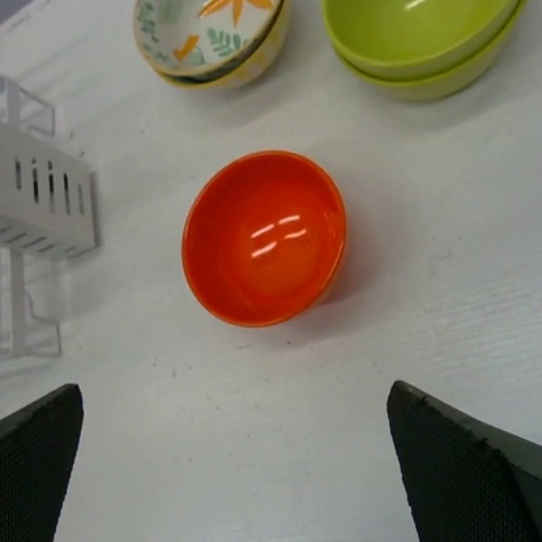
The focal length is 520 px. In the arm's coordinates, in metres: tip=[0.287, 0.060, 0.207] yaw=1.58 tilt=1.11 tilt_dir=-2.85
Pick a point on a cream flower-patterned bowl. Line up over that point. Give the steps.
Cream flower-patterned bowl: pixel (187, 38)
Spot straight below the gripper: (393, 393)
Gap right in the image ≈ -0.135 m
Gap up in the image ≈ 0.274 m
Image right, in the arm's axes = (cos(yaw), sin(yaw)) = (cos(1.58), sin(1.58)) = (-0.009, 1.000)
Image up, in the arm's axes = (-sin(yaw), cos(yaw)) = (-1.000, -0.009)
Move = gap right * image right + gap up * image up = -0.135 * (-0.009, 1.000) + 0.274 * (-1.000, -0.009) = (-0.273, -0.137) m
New position = tip + move = (0.287, 0.060) + (-0.273, -0.137) = (0.014, -0.077) m
Distance to move = sqrt((-0.273)^2 + (-0.137)^2) = 0.305 m
Already lined up (within 0.02 m)? 0.305 >= 0.02, so no
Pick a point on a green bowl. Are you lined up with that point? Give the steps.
Green bowl: pixel (396, 39)
Spot straight below the gripper: (393, 393)
Gap right in the image ≈ 0.018 m
Gap up in the image ≈ 0.226 m
Image right, in the arm's axes = (cos(yaw), sin(yaw)) = (cos(1.58), sin(1.58)) = (-0.009, 1.000)
Image up, in the arm's axes = (-sin(yaw), cos(yaw)) = (-1.000, -0.009)
Move = gap right * image right + gap up * image up = 0.018 * (-0.009, 1.000) + 0.226 * (-1.000, -0.009) = (-0.226, 0.016) m
New position = tip + move = (0.287, 0.060) + (-0.226, 0.016) = (0.061, 0.076) m
Distance to move = sqrt((-0.226)^2 + 0.016^2) = 0.227 m
Lined up (within 0.02 m)? 0.227 >= 0.02, so no
